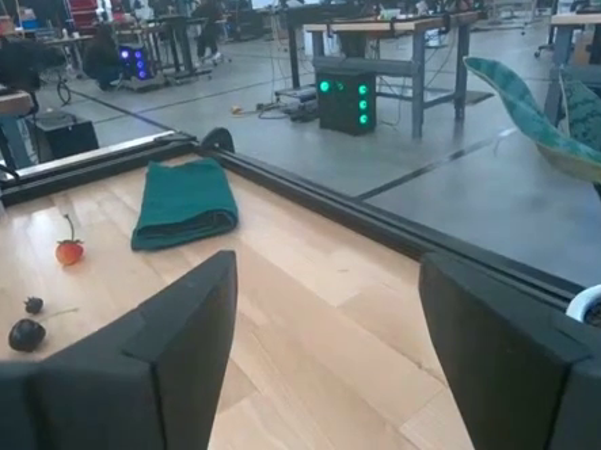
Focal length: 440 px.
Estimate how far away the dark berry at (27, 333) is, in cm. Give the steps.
Actual size ≈ 2.5 cm
Endpoints: (21, 352), (32, 320)
Size in pixels = sqrt((32 - 21)^2 + (352 - 320)^2) = 34 px
Distance from the camera = focal length * actual size / size in pixels = 440 * 2.5 / 34 = 32.4 cm
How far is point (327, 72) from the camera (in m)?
3.380
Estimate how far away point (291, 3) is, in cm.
359.6
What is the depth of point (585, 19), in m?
2.313
